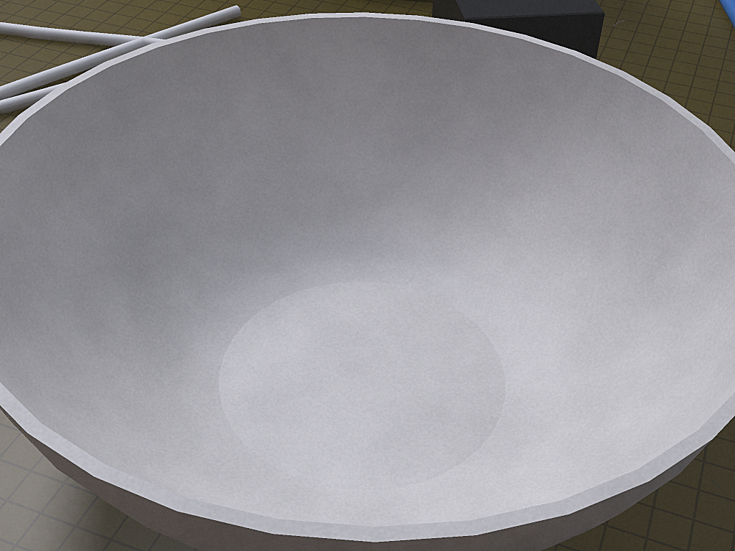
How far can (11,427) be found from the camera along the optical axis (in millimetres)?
265

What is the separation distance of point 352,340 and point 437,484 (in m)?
0.06

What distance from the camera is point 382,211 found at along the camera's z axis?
318 millimetres

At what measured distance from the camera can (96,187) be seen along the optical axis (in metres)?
0.28

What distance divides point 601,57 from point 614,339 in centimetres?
19.6

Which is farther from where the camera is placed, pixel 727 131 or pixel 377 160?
pixel 727 131

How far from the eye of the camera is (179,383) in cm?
27.0

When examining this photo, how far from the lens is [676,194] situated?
0.890 ft

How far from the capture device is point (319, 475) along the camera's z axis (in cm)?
25.1

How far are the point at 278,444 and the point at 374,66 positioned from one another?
0.412 feet

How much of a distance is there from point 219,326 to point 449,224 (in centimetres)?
7.9

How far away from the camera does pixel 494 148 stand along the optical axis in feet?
1.02

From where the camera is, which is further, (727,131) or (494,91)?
(727,131)

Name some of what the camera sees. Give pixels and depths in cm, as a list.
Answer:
- bowl [365,285]: 30.6 cm

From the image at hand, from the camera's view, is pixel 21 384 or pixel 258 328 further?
pixel 258 328

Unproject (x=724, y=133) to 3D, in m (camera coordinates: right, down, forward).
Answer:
(0.137, -0.054, 0.385)

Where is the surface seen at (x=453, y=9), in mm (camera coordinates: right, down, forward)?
(31, -95, 359)

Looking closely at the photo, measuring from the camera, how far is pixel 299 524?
0.548 feet
